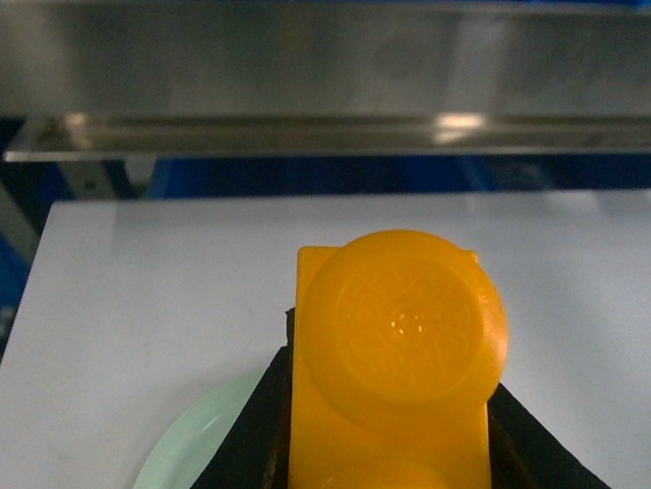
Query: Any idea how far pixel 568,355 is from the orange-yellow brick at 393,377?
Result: about 12.8 inches
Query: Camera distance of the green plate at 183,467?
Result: about 10.5 inches
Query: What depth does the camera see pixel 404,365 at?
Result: about 2.6 inches
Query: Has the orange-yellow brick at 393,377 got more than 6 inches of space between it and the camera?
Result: no
